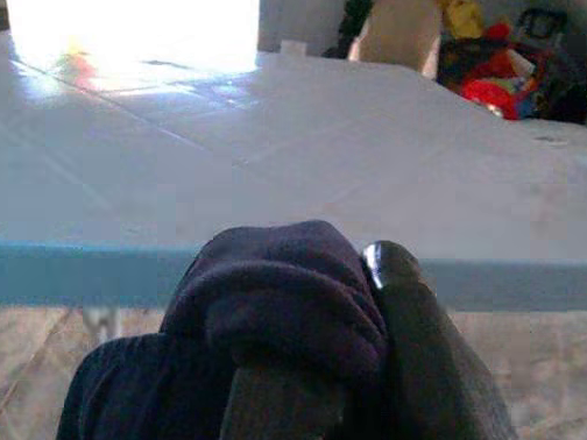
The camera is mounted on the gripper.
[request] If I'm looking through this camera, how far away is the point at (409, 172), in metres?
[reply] About 0.395 metres.
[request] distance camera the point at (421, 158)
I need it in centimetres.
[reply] It's roughly 43.4 centimetres from the lens.
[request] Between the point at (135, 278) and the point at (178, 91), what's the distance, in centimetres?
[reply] roughly 37.4 centimetres
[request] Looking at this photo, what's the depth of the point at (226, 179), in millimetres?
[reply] Approximately 327 millimetres.
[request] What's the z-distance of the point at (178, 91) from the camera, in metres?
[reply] That's 0.561 metres.
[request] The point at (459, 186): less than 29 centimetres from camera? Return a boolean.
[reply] False
